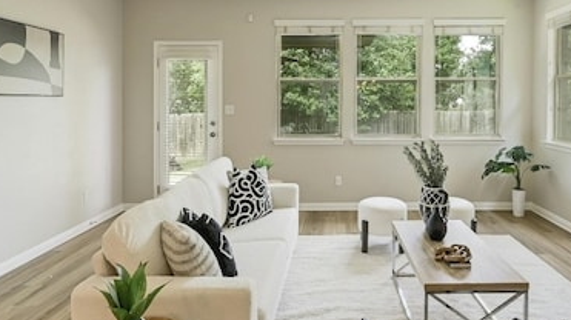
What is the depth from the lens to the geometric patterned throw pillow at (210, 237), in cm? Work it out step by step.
Edge pixels: (182, 208), (236, 276)
True size across the view ~ 44.5 cm
Size in pixels = sqrt((236 - 182)**2 + (276 - 208)**2) = 87 px
Focal length ~ 450 px
Distance = focal length * true size / size in pixels = 450 * 44.5 / 87 = 230.2 cm
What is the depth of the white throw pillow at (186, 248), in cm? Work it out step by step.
Edge pixels: (161, 224), (221, 275)
True size across the view ~ 35.8 cm
Size in pixels = sqrt((221 - 161)**2 + (275 - 224)**2) = 79 px
Distance = focal length * true size / size in pixels = 450 * 35.8 / 79 = 203.9 cm
